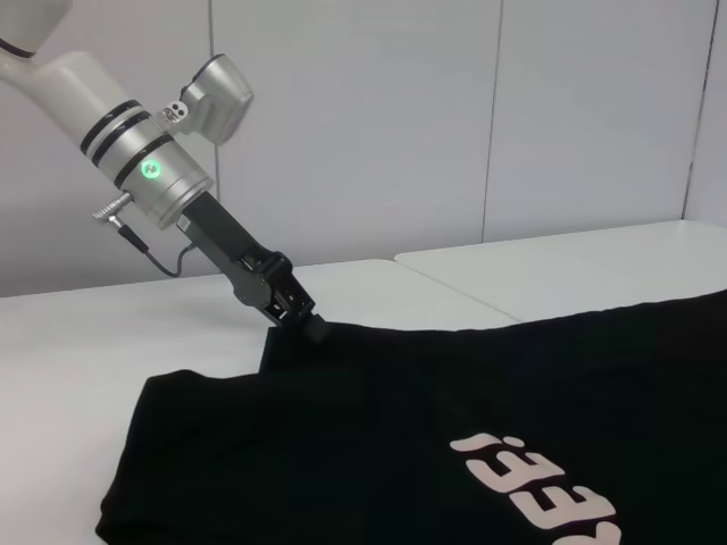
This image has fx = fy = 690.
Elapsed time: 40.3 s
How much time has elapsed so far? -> 40.3 s
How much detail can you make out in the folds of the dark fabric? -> Very little, because the fabric is so dark that most of its folds are lost in near-black shadow.
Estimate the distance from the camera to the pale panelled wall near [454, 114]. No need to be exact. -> Around 96 cm.
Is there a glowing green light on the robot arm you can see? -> Yes, there is.
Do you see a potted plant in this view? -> No, there isn't one.
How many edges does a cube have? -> A cube has twelve edges.
